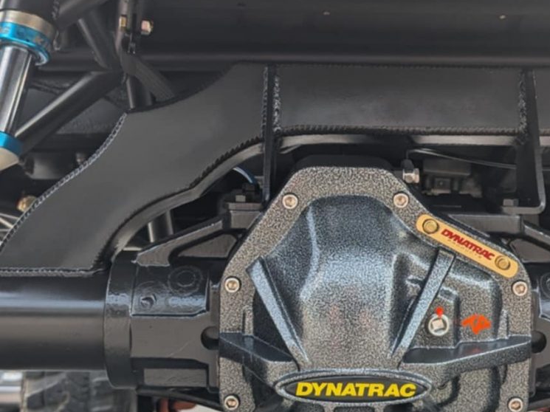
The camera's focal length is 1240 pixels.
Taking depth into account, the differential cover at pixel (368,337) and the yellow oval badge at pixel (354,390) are 0.06 meters apart.
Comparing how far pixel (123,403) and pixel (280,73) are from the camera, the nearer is pixel (280,73).
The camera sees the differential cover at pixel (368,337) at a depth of 1.34 meters.
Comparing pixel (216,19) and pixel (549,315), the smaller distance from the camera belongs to pixel (549,315).
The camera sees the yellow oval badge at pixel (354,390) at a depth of 1.33 meters.
